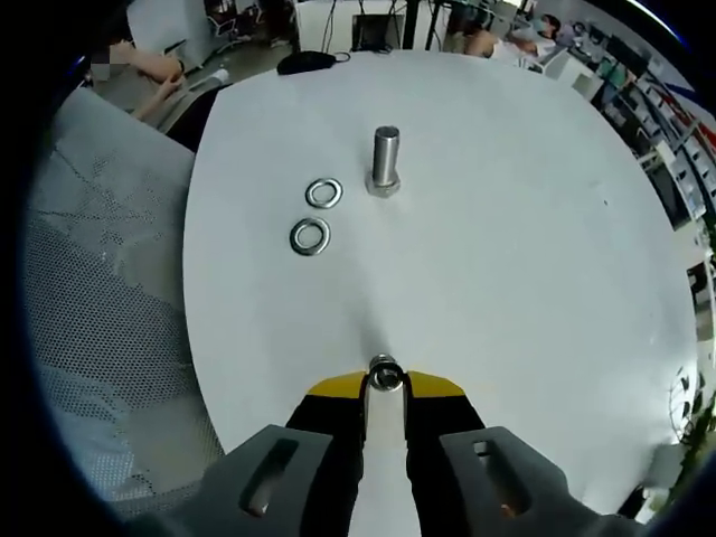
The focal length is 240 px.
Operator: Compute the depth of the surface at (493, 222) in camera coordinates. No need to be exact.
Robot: 8 in.
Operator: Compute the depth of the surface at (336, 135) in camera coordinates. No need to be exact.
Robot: 10 in.
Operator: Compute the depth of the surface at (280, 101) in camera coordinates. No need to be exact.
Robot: 11 in.
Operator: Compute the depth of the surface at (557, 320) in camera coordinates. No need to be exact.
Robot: 7 in.
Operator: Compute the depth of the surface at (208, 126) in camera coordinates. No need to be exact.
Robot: 10 in.
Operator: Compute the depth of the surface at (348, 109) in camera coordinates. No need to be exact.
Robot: 10 in.
